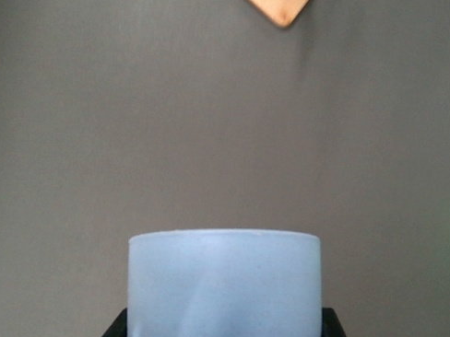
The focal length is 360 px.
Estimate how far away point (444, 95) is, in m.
0.480
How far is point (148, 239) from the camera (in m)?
0.124
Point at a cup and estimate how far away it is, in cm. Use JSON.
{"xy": [225, 304], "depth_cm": 11.0}
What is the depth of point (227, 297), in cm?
11.1
